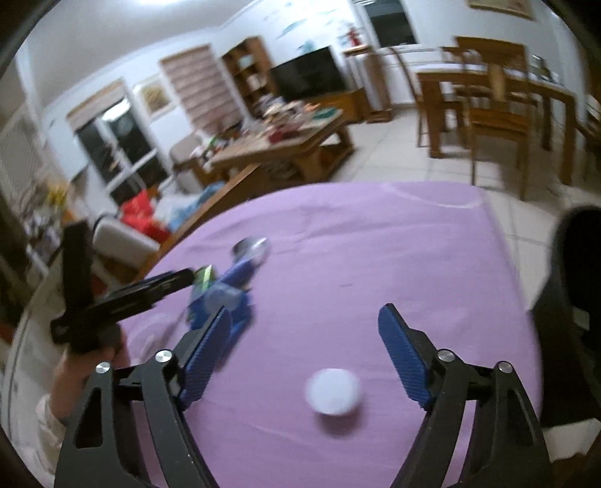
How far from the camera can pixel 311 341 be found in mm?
195

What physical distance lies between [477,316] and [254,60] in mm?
4493

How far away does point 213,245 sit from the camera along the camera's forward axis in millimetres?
377

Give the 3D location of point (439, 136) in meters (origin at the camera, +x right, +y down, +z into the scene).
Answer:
(1.147, -0.956, 1.524)

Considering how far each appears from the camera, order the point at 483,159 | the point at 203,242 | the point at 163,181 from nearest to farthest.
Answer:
the point at 203,242 → the point at 483,159 → the point at 163,181

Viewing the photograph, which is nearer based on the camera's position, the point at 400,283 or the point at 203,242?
the point at 400,283

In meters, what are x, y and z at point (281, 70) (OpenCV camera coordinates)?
(-0.335, -2.918, 2.899)

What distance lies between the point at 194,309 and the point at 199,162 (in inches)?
114.97

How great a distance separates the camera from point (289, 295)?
0.795ft

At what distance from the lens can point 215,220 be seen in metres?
0.445

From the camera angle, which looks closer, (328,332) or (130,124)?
(328,332)

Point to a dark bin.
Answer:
[578, 270]

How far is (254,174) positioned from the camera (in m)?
1.099

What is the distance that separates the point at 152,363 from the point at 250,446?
5.58 inches

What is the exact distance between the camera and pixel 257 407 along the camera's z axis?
163 mm

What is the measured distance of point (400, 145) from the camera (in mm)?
2007

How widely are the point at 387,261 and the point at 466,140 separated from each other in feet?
7.839

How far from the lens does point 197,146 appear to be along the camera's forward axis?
3.117 meters
